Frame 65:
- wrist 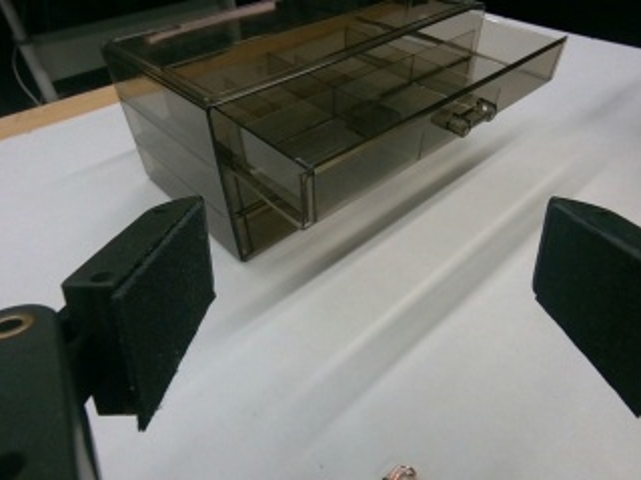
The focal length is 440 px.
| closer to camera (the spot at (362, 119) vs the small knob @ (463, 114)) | the small knob @ (463, 114) |
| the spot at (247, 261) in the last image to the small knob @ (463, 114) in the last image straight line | 6.1 inches |
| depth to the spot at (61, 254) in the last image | 11.3 inches |
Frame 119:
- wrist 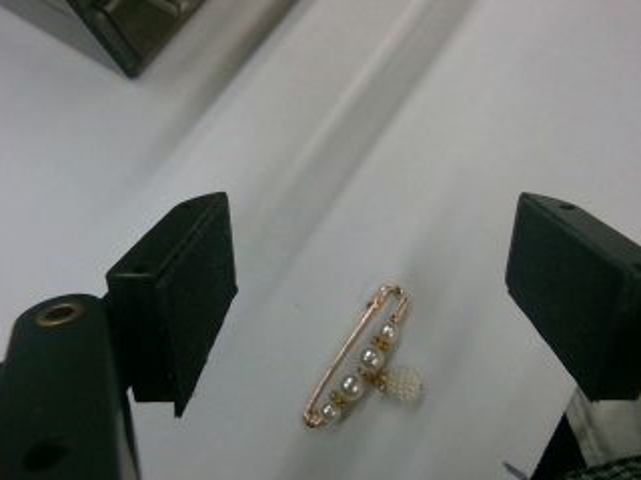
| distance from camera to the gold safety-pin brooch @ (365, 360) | 6.0 inches |
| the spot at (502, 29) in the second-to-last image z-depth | 12.1 inches |
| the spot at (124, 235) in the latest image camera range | 7.1 inches |
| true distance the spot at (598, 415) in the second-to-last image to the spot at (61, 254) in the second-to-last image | 12.5 inches |
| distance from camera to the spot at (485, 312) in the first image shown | 9.3 inches |
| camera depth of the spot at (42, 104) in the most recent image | 8.1 inches |
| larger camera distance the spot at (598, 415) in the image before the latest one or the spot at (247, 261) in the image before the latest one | the spot at (247, 261) in the image before the latest one |
